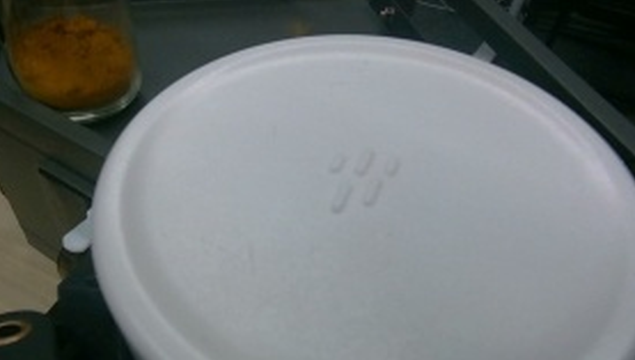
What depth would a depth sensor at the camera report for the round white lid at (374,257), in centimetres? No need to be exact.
The round white lid at (374,257) has a depth from the camera of 7 cm.
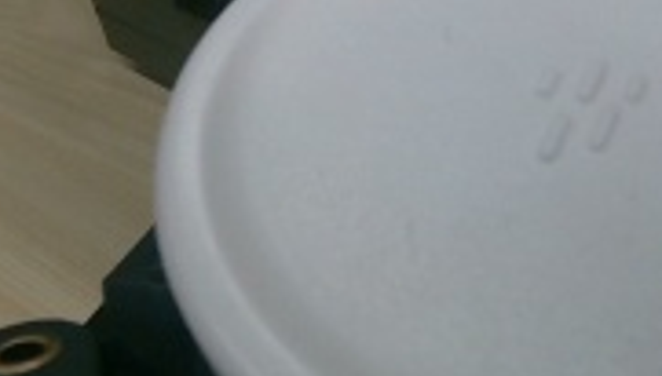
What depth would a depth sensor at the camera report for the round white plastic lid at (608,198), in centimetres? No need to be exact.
The round white plastic lid at (608,198) has a depth from the camera of 7 cm.
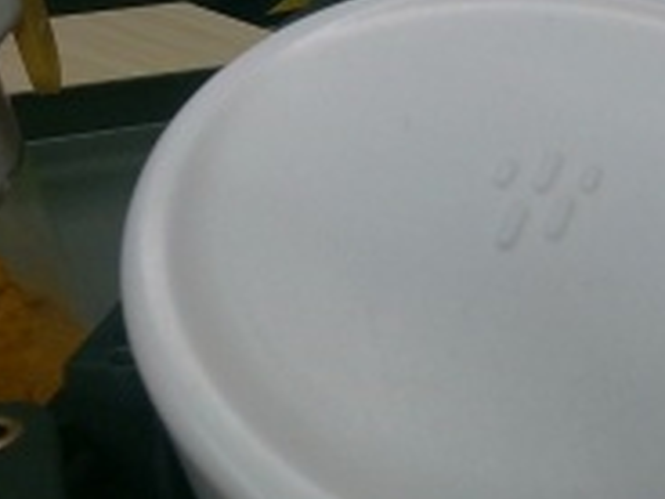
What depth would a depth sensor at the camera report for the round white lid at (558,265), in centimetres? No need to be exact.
The round white lid at (558,265) has a depth from the camera of 7 cm.
